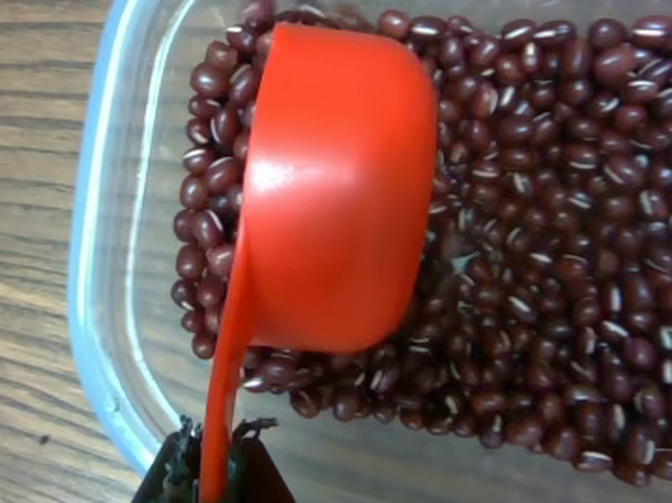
Point (x=669, y=223) — depth (inches)? Leave out the unit. Answer: 5.3
Range to point (x=453, y=128) (inches)? Leave out the unit. Answer: 5.5
How far off is point (x=0, y=423) from point (x=525, y=189) (inches)? Leave out the unit. Answer: 6.5
From the camera, how far is point (x=525, y=189) (inches)? Leave out the unit. Answer: 5.4
How far is point (x=55, y=137) from point (x=669, y=223) (inches)? Leave out the unit. Answer: 6.2
